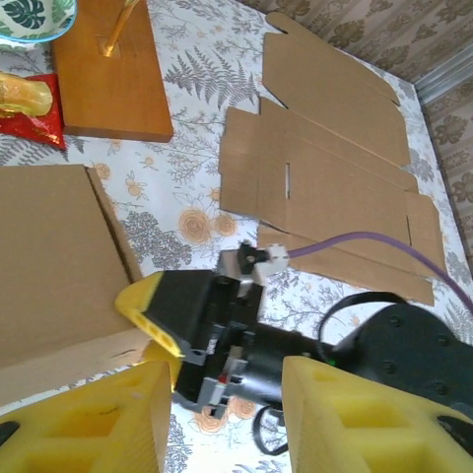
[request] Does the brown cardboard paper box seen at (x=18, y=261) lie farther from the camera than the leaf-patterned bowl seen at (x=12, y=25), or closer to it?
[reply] closer
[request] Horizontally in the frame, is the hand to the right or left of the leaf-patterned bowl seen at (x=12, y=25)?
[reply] right
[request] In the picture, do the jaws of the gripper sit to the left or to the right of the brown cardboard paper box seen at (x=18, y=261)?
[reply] right
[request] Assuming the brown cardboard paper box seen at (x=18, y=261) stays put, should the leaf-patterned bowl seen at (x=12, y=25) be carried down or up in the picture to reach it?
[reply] down
